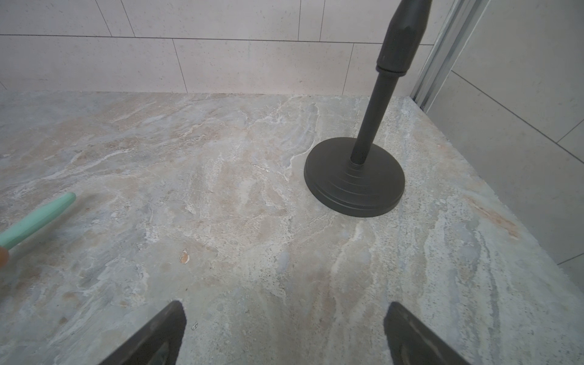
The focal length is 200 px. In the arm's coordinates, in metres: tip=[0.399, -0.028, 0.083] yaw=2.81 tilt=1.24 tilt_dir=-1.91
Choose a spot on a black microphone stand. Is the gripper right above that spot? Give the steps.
Black microphone stand: pixel (354, 176)
Spot straight below the gripper: (281, 344)
Offset right in the picture: about 0.080 m
Offset up in the picture: about 0.144 m
Picture right, in the arm's axes = (cos(yaw), sin(yaw)) = (cos(2.81), sin(2.81)) = (-0.946, 0.326)
Picture up, in the arm's axes = (-sin(yaw), cos(yaw)) = (-0.326, -0.946)
Move = offset right * picture right + offset up * picture up = 0.080 * (-0.946, 0.326) + 0.144 * (-0.326, -0.946) = (-0.123, -0.110) m
New position = tip + move = (0.399, -0.028) + (-0.123, -0.110) = (0.276, -0.138) m
Distance to move = sqrt((-0.123)^2 + (-0.110)^2) = 0.165 m
Lined up (within 0.02 m)? 0.165 >= 0.02, so no
